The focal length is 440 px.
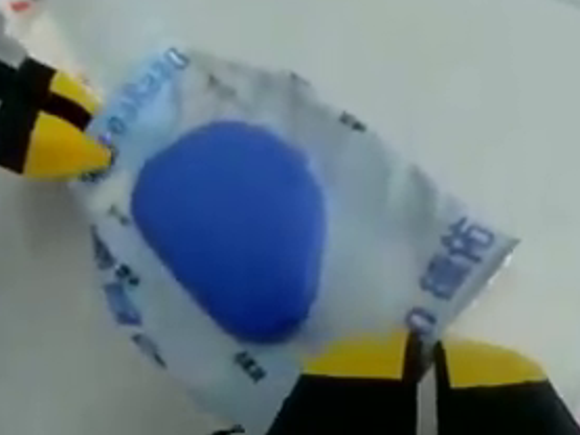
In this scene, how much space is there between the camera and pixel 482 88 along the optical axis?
0.557 feet

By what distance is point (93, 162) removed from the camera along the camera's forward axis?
21.0cm

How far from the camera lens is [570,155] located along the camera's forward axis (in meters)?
0.140

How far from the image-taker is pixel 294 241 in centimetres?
16.0

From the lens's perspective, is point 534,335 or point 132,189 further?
point 132,189

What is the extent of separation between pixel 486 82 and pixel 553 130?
3.9cm

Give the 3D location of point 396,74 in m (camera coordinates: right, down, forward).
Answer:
(0.048, -0.066, 0.193)

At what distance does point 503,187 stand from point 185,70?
17.2cm

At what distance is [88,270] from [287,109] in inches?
5.32

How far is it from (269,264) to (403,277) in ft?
0.159

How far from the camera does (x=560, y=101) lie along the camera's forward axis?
151 millimetres

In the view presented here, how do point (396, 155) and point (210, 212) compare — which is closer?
point (396, 155)

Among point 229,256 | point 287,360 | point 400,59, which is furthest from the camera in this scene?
point 400,59

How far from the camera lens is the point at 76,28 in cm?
40.2

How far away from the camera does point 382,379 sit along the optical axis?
0.086 metres

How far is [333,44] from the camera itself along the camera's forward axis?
0.220 metres

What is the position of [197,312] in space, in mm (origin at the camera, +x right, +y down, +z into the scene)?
(-38, 38, 175)
